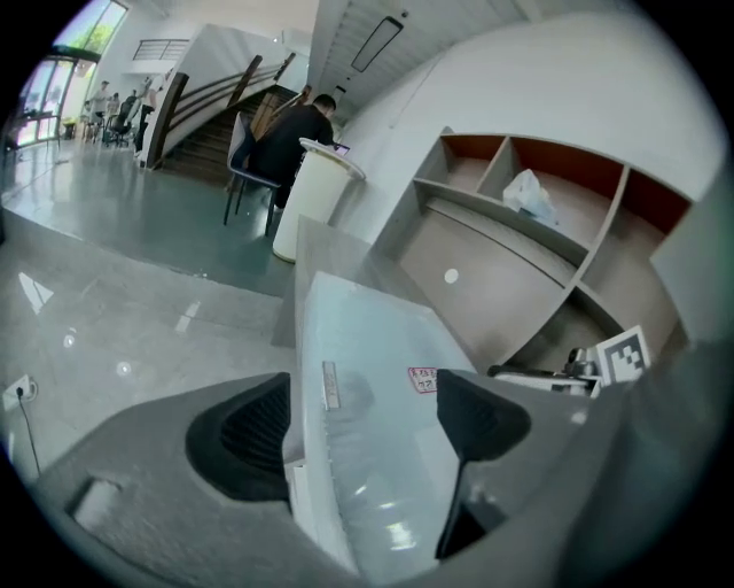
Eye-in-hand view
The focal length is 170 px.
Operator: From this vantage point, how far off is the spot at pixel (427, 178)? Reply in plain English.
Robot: The camera sees the spot at pixel (427, 178) at a depth of 0.602 meters.
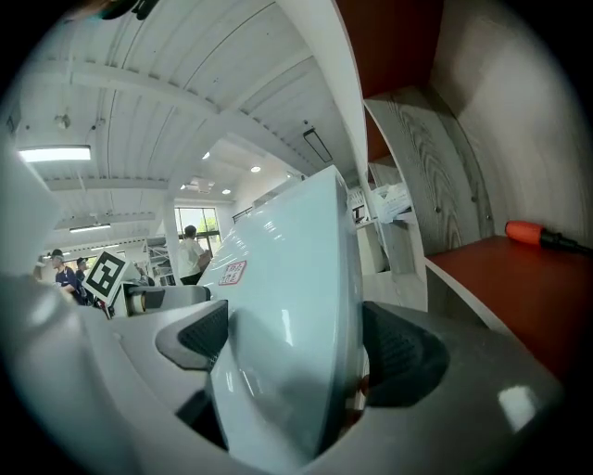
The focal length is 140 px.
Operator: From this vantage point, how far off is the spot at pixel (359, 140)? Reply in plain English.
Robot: The camera sees the spot at pixel (359, 140) at a depth of 1.320 meters.
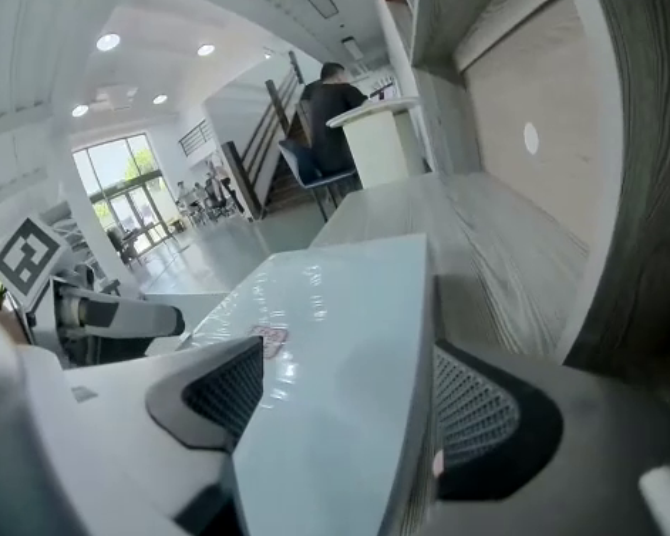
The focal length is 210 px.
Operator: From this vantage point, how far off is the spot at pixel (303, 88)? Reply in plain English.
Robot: The camera sees the spot at pixel (303, 88) at a depth of 4.880 meters.
